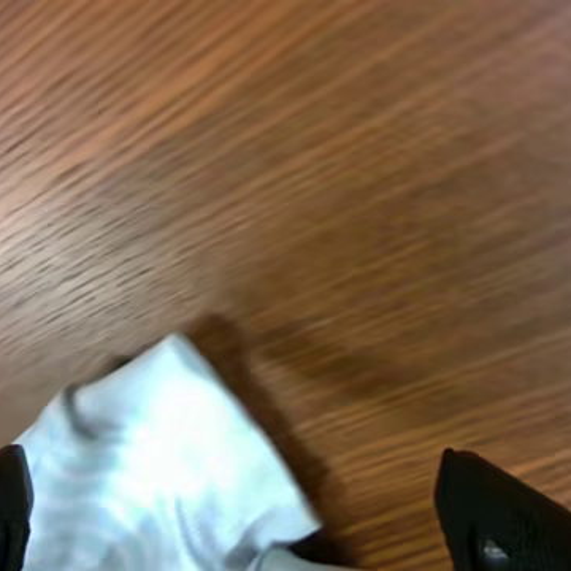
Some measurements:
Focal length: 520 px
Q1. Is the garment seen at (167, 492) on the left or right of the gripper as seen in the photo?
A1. Left

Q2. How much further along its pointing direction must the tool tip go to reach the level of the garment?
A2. 0.033 meters

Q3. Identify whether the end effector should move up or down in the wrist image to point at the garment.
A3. Down

